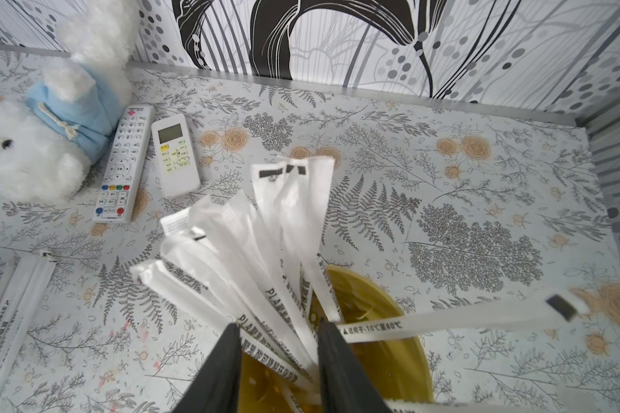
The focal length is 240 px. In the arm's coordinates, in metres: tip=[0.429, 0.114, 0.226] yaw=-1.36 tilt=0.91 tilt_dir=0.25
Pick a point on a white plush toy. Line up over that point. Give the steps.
White plush toy: at (45, 136)
Spot straight below the gripper: (290, 327)
Gap right in the image ≈ -0.296 m
Gap up in the image ≈ 0.193 m
Image right, in the arm's axes = (cos(yaw), sin(yaw)) = (cos(-1.36), sin(-1.36)) = (0.209, -0.978)
Image up, in the arm's axes = (-sin(yaw), cos(yaw)) = (0.978, 0.209)
Move = gap right × image right + gap up × image up = -0.296 × (0.209, -0.978) + 0.193 × (0.978, 0.209) = (0.127, 0.330) m
Target = tip + move = (0.429, 0.114) + (0.127, 0.330) = (0.556, 0.444) m
Length of the move = √(0.127² + 0.330²) = 0.354 m
Lined up before moving (within 0.02 m)? 0.354 ≥ 0.02, so no
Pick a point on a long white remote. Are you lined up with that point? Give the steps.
Long white remote: at (114, 204)
Spot straight below the gripper: (290, 327)
Gap right in the image ≈ -0.239 m
Gap up in the image ≈ 0.138 m
Image right, in the arm's axes = (cos(yaw), sin(yaw)) = (cos(-1.36), sin(-1.36)) = (0.209, -0.978)
Image up, in the arm's axes = (-sin(yaw), cos(yaw)) = (0.978, 0.209)
Move = gap right × image right + gap up × image up = -0.239 × (0.209, -0.978) + 0.138 × (0.978, 0.209) = (0.085, 0.263) m
Target = tip + move = (0.429, 0.114) + (0.085, 0.263) = (0.514, 0.377) m
Length of the move = √(0.085² + 0.263²) = 0.276 m
Lined up (within 0.02 m)? 0.276 ≥ 0.02, so no
